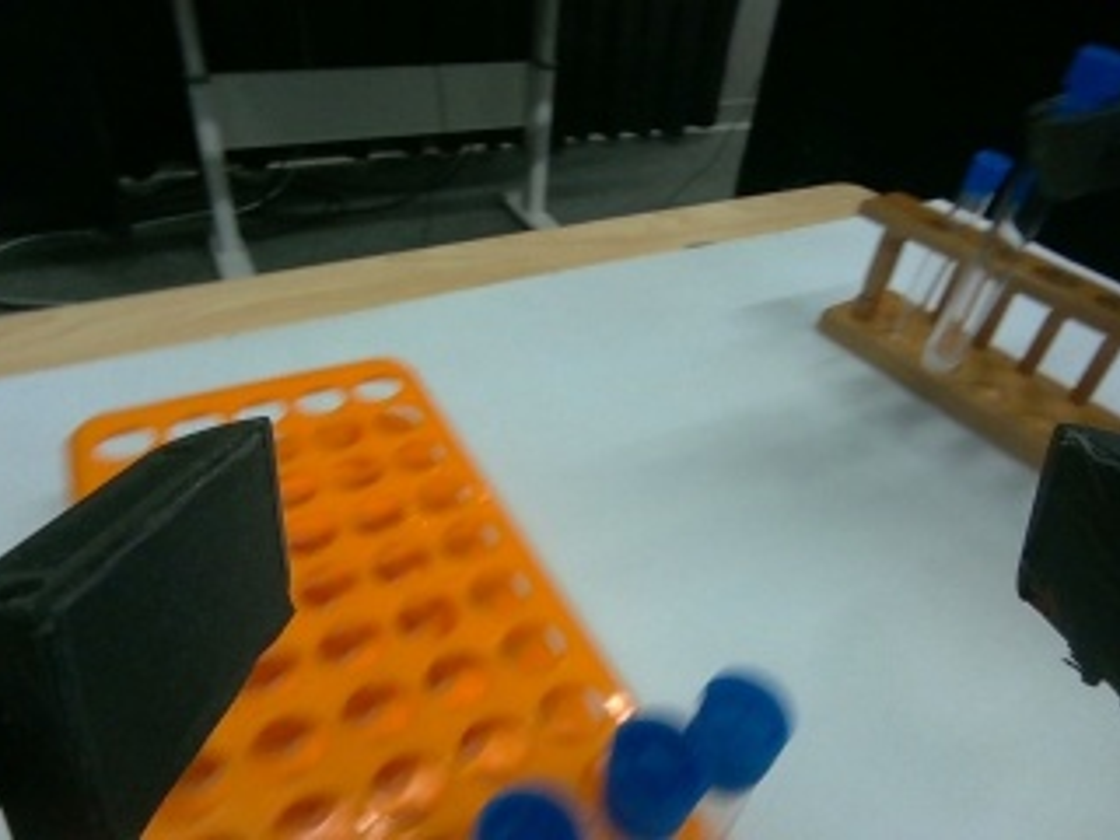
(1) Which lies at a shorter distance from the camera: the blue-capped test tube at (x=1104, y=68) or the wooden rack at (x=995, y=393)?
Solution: blue-capped test tube
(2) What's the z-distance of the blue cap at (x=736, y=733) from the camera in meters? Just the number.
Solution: 0.128
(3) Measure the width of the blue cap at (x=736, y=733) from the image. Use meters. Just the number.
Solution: 0.015
